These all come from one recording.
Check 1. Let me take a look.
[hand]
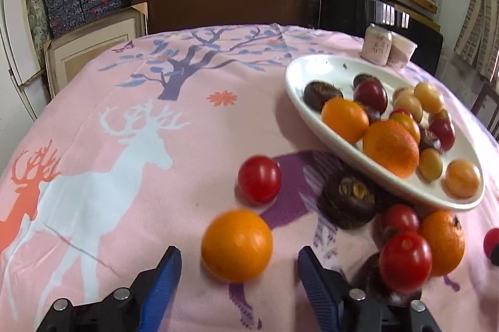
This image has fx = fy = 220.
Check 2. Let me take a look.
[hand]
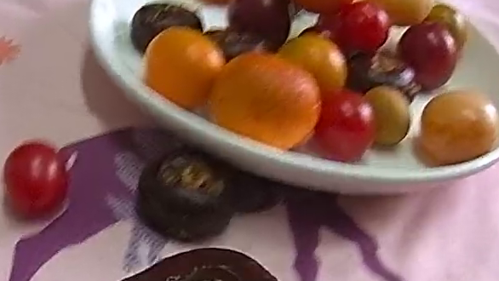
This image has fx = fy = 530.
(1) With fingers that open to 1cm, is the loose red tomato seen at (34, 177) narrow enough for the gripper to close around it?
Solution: no
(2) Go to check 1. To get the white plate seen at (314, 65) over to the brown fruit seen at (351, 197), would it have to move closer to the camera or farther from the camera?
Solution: closer
